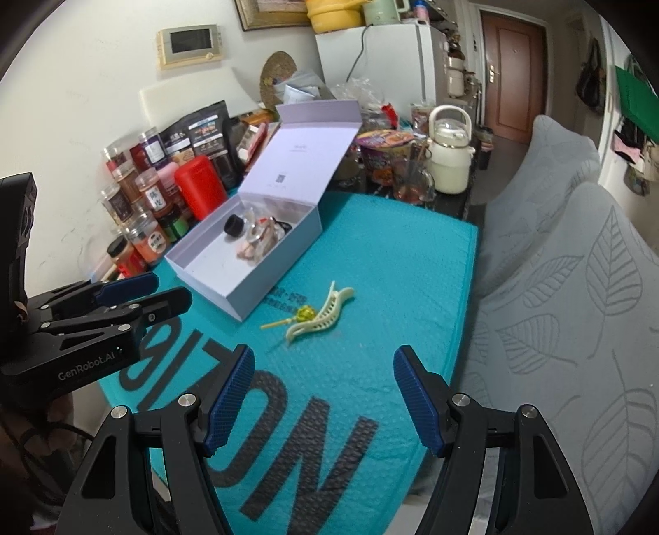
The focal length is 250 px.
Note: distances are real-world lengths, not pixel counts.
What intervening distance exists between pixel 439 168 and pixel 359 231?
22.8 cm

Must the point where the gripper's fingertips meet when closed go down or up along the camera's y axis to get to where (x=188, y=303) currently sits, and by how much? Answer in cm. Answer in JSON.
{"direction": "up", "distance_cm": 2.1}

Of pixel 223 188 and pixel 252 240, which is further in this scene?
pixel 223 188

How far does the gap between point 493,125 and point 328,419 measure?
403.0cm

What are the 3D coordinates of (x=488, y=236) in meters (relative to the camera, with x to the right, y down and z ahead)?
(0.496, -0.133, 0.641)

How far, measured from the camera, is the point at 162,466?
21.8 centimetres

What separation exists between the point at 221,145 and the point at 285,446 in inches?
25.88

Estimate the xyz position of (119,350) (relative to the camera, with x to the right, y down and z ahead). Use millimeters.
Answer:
(-95, 33, 86)

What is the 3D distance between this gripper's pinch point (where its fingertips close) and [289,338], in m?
0.202

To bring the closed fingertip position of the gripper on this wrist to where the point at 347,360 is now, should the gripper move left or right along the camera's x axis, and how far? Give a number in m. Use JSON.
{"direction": "right", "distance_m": 0.027}

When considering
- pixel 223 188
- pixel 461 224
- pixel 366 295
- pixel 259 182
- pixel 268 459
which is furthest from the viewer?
pixel 223 188

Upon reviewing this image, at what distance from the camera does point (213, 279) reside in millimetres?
433

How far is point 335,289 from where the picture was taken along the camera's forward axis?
37.1 cm

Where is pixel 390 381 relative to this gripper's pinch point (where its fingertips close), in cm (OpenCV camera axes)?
(7.5, 7.9, 14.0)

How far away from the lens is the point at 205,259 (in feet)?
1.564

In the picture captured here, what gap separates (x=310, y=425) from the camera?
252mm

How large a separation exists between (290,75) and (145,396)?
1.022m

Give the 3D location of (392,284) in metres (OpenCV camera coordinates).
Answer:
(0.098, 0.005, 0.356)

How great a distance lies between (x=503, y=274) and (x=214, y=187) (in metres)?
0.753

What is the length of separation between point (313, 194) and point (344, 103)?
0.214 metres

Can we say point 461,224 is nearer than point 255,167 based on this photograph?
Yes

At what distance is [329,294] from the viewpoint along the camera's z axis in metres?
0.343

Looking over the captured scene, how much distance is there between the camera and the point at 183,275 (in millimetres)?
410

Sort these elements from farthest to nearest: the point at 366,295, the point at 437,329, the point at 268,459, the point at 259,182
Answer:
1. the point at 259,182
2. the point at 366,295
3. the point at 437,329
4. the point at 268,459

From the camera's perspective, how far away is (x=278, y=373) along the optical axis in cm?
30.2

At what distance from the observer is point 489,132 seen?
197.8 cm

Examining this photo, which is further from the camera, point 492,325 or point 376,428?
point 492,325
